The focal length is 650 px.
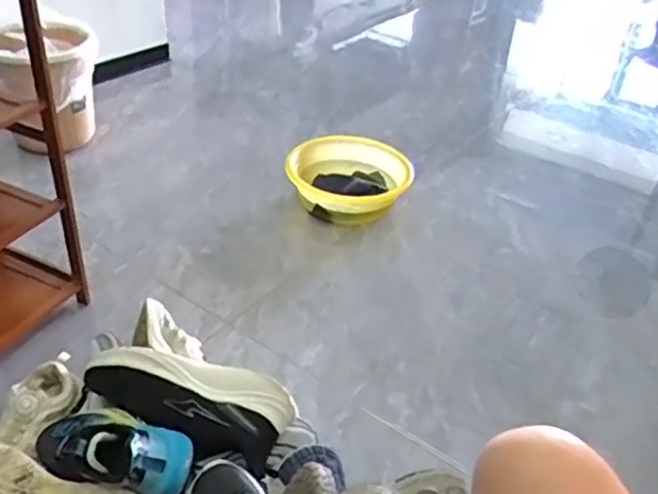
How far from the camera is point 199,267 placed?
1.33 m

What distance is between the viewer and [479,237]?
145.3cm

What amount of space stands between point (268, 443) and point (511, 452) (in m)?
0.41

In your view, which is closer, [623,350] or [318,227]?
[623,350]

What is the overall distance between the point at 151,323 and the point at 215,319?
15.7 centimetres

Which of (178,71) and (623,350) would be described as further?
(178,71)

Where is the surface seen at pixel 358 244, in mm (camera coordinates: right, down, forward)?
(66, -5, 1438)

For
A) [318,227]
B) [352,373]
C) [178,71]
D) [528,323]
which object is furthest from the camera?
[178,71]

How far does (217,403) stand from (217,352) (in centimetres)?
28.5

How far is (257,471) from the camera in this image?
2.678ft

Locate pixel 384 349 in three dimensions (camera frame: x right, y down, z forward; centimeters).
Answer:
(9.9, 18.4, 116.6)

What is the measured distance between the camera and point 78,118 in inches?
61.86

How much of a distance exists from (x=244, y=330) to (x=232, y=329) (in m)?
0.02

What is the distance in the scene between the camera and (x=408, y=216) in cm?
145.0

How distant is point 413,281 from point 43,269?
0.72 m

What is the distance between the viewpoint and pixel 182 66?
6.805 feet

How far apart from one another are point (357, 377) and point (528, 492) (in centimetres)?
65.2

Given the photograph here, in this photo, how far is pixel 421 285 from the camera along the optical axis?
1351mm

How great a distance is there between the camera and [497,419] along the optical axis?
1117mm

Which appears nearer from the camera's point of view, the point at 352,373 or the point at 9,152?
the point at 352,373

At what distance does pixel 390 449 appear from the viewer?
1.03 metres

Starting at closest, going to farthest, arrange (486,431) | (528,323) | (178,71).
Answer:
(486,431)
(528,323)
(178,71)

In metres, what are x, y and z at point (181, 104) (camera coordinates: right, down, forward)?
(-0.458, -0.443, 2.017)
